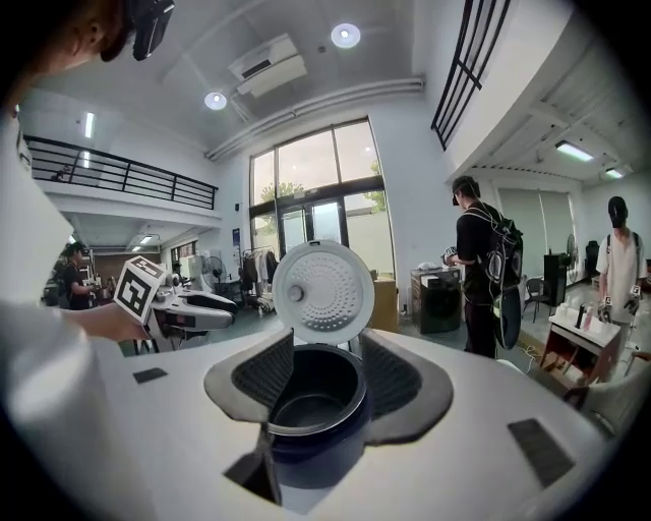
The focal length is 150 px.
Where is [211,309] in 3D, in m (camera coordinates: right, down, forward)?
(-0.189, 0.091, 0.209)

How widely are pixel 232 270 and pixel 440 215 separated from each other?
192.85 inches

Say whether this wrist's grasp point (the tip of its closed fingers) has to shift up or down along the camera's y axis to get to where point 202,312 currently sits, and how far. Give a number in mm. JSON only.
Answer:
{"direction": "down", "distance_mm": 38}

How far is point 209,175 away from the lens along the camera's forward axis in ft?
12.14

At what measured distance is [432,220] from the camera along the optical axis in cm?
237.2

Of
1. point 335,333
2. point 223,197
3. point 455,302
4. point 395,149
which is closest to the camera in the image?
point 335,333

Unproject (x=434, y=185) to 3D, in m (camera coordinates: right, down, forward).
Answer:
(1.961, -1.244, 2.327)

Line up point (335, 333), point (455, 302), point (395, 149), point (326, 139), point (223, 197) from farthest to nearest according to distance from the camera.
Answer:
point (223, 197) → point (326, 139) → point (395, 149) → point (455, 302) → point (335, 333)

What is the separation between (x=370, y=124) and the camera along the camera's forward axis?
2702 mm

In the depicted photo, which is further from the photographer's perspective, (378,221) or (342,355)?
(378,221)

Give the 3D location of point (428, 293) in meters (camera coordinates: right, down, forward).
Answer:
(1.280, 0.495, 1.699)

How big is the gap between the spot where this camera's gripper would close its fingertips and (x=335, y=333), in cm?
28.7

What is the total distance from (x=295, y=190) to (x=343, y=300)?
3.62m

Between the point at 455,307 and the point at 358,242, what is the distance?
203.1 cm

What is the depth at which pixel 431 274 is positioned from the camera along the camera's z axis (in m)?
1.71

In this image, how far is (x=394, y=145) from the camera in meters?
2.54

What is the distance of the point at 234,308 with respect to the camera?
0.25 meters

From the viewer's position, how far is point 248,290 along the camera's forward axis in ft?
11.38

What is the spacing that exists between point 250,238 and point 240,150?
8.891 ft

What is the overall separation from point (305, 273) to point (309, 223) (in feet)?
10.22

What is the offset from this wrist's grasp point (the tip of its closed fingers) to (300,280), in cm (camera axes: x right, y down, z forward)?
(-6.2, 1.5, 29.0)

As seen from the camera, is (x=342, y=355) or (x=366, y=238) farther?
(x=366, y=238)

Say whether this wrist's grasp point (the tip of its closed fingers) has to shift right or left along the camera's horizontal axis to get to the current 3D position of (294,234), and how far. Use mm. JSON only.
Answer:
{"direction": "left", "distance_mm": 747}

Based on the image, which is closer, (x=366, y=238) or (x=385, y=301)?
(x=385, y=301)

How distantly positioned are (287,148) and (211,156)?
8.277 feet

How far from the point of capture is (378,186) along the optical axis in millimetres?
2887

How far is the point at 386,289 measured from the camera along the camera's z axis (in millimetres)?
1783
